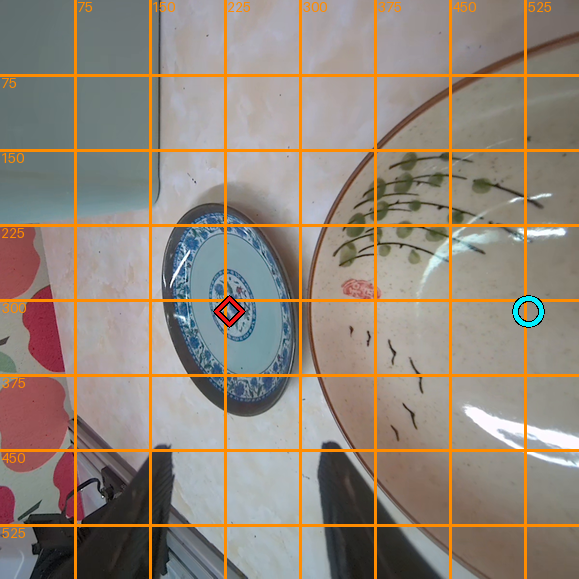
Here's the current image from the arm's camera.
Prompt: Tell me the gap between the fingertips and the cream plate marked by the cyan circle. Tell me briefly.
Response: 12.5 cm, roughly.

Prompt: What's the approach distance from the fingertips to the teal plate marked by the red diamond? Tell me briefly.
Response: Approximately 15.7 cm.

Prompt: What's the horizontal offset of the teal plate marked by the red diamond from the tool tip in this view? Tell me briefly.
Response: Just about 0.9 cm to the left.

